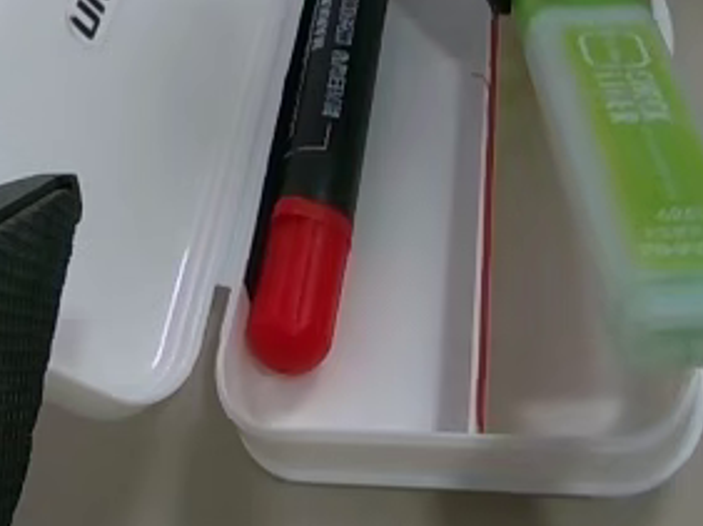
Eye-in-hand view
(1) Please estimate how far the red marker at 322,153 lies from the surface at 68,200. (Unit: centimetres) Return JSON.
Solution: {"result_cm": 12.1}
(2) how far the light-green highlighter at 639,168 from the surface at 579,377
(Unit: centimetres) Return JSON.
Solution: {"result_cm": 4.6}
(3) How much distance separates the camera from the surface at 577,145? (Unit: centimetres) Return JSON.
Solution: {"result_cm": 17.5}
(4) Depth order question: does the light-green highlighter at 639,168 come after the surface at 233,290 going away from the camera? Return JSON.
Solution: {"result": false}
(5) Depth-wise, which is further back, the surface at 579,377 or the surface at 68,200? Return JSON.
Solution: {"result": "surface at 579,377"}
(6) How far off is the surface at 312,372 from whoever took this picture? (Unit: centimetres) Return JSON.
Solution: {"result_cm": 20.2}
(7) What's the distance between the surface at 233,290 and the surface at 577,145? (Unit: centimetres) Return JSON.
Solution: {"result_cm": 7.6}
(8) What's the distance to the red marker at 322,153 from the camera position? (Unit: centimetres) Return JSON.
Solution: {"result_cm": 21.7}
